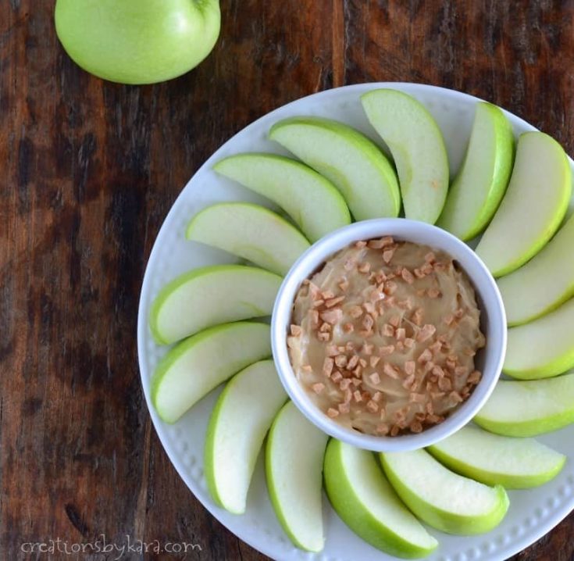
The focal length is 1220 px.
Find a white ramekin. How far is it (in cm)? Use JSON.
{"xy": [486, 323], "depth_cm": 51.4}
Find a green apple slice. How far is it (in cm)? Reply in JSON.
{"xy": [240, 432], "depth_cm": 53.3}
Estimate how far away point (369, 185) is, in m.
0.532
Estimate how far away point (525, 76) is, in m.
0.589
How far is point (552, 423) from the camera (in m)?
0.520
